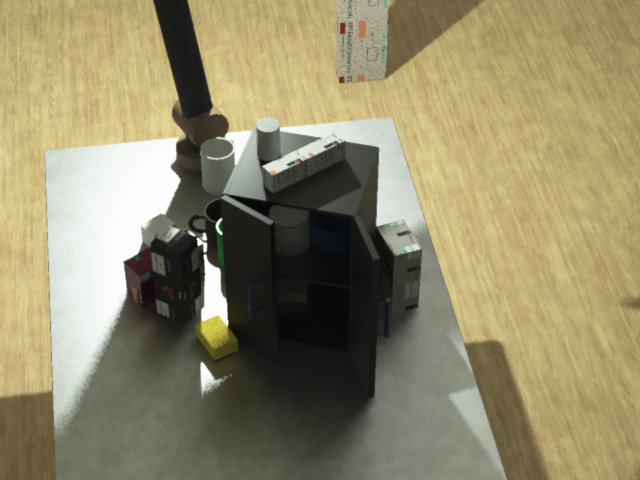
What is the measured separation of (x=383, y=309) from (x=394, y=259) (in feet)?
0.541

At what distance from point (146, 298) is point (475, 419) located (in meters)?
0.747

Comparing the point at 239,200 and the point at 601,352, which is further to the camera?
the point at 601,352

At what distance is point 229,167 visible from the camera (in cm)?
336.4

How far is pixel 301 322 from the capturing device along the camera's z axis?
10.151ft

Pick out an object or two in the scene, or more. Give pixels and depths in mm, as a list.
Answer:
- mug [217,164]: 3344 mm

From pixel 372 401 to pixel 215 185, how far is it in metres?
0.722

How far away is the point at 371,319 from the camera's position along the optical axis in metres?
2.791

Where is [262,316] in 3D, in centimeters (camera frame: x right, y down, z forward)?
(-11.6, 15.4, 294.5)

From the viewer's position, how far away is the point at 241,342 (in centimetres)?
305.2

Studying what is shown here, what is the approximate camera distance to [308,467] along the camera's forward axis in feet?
9.253

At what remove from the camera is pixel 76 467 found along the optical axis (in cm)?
281.9

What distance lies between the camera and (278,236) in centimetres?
293.9

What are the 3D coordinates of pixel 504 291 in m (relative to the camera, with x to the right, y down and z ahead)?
(0.507, 0.142, 4.029)

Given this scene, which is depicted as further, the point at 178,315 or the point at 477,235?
the point at 477,235

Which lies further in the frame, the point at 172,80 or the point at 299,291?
the point at 172,80

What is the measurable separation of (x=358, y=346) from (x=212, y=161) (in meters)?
0.646

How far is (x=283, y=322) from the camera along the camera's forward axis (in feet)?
10.151
